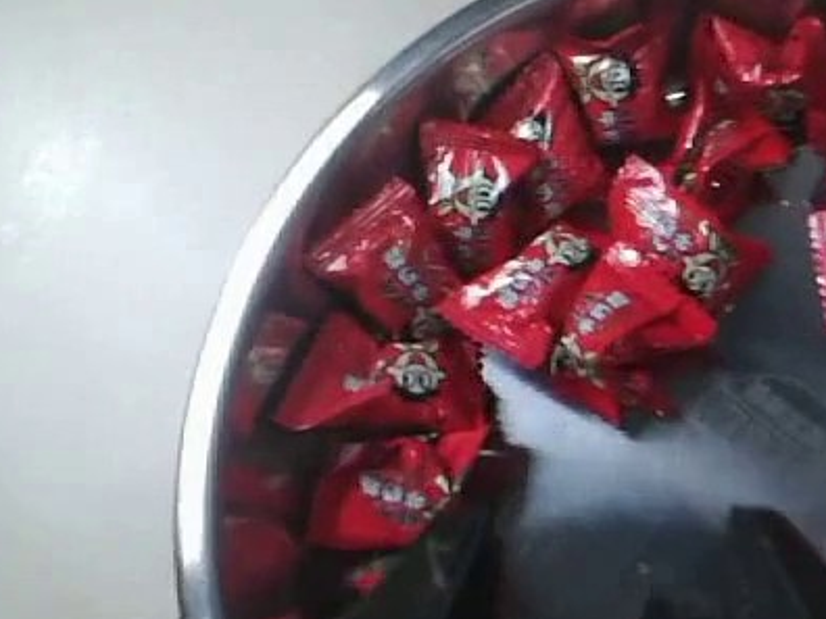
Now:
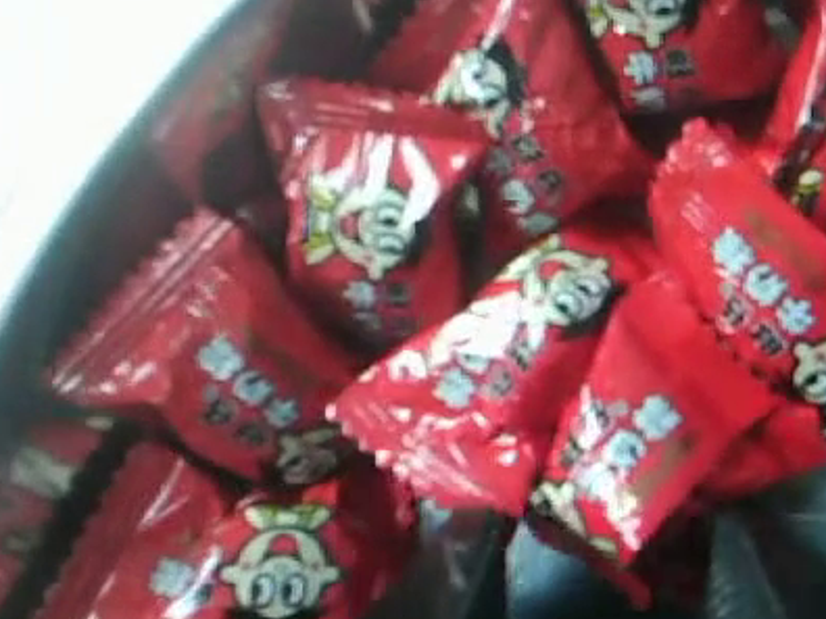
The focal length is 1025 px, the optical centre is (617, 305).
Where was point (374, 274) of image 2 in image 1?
[473, 222]
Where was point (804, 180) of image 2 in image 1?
[687, 177]
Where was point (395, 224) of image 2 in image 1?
[487, 195]
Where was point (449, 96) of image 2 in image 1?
[514, 134]
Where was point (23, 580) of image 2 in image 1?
[285, 369]
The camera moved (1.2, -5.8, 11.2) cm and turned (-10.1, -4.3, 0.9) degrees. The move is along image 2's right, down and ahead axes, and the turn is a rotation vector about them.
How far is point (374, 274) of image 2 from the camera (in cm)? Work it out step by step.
Match in image 1: (473, 222)
Lens distortion: small
With the camera's turn undone = (473, 222) rotated by (10.1, 4.3, -0.9) degrees = (545, 39)
Shift in y = 39 − 274 = -235 px
Pixels from centre = 39 − 305 = -266 px
Depth = (focal length × move down − pixels from centre × move ahead) / shift = (1025 × (-5.8) − (-266) × 11.2) / (-235) = (-5945 − (-2979.2)) / (-235) = -2965.8 / (-235) = 12.6 cm
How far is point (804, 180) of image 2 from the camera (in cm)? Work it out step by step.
Match in image 1: (687, 177)
Lens distortion: small
With the camera's turn undone = (687, 177) rotated by (10.1, 4.3, -0.9) degrees = (766, -16)
Shift in y = -16 − 180 = -196 px
Pixels from centre = -16 − 305 = -321 px
Depth = (focal length × move down − pixels from centre × move ahead) / shift = (1025 × (-5.8) − (-321) × 11.2) / (-196) = (-5945 − (-3595.2)) / (-196) = -2349.8 / (-196) = 12.0 cm
